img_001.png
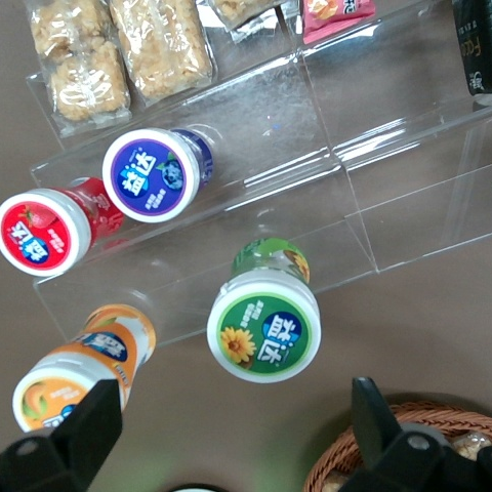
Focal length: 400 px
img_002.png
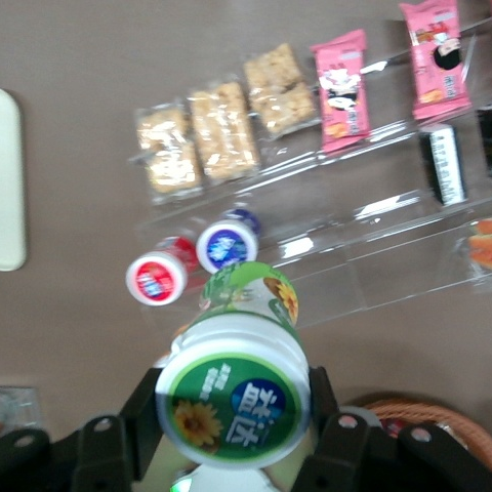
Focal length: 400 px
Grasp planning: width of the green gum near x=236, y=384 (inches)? 2.0 inches.
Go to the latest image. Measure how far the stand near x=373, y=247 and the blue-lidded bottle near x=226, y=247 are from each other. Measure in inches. 9.6 inches.
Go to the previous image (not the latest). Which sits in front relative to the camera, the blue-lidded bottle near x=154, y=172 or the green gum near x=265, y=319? The green gum.
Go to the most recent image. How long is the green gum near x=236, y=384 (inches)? 3.6 inches.
